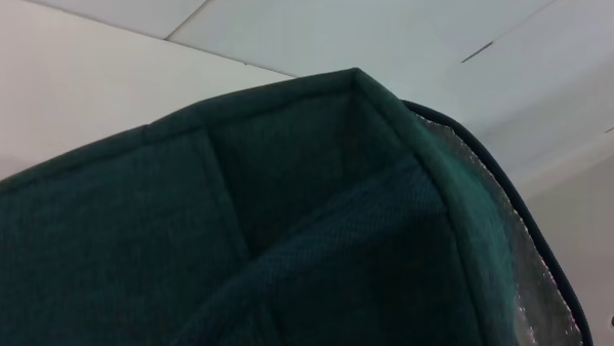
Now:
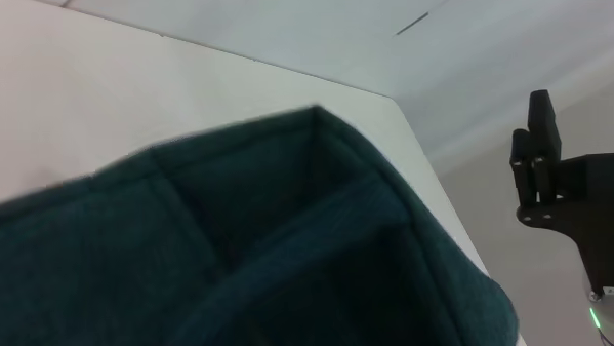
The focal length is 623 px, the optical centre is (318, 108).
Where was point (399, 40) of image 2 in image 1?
[464, 68]
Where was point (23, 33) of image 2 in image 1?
[133, 62]
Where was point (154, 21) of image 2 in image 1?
[239, 51]
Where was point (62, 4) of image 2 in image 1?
[164, 38]
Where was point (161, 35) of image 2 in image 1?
[245, 64]
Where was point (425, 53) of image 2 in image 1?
[491, 81]
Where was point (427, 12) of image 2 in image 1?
[491, 42]
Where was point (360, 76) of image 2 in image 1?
[426, 102]
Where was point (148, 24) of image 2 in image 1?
[234, 54]
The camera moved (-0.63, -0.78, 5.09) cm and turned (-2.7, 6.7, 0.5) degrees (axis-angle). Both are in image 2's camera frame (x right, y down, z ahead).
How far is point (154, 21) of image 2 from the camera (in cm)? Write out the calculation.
Same point in image 1: (239, 51)
Lens distortion: small
Corrected for the turn = (239, 51) rotated by (2.7, -6.7, -0.5) degrees = (162, 21)
Shift in x = 162 - 154 = 8 px, too small to triangulate
Estimated depth ≈ 49.5 cm
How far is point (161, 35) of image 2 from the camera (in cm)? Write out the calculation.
Same point in image 1: (245, 64)
Lens distortion: small
Corrected for the turn = (245, 64) rotated by (2.7, -6.7, -0.5) degrees = (169, 34)
Shift in x = 169 - 161 = 8 px, too small to triangulate
Estimated depth ≈ 52.0 cm
